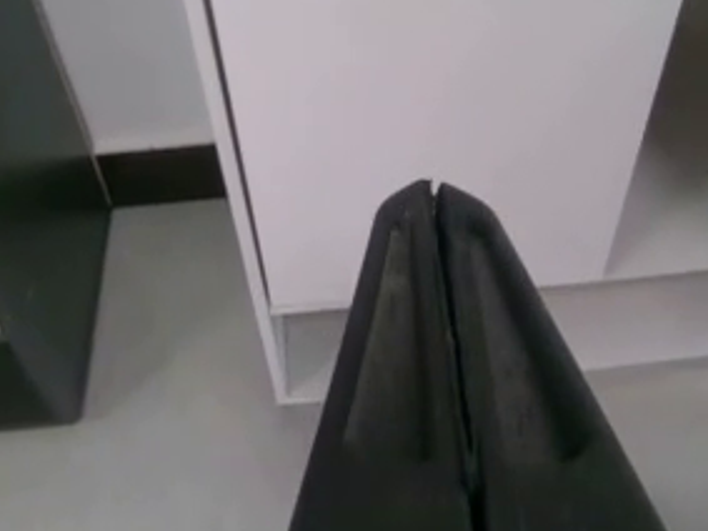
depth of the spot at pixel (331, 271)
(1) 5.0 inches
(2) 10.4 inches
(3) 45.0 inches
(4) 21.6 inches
4
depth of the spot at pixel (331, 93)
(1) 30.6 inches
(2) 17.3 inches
2
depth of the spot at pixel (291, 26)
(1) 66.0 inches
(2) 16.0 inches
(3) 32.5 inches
2
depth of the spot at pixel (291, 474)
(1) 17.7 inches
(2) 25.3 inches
2
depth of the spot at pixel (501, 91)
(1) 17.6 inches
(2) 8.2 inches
1
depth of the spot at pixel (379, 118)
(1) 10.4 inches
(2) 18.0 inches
2
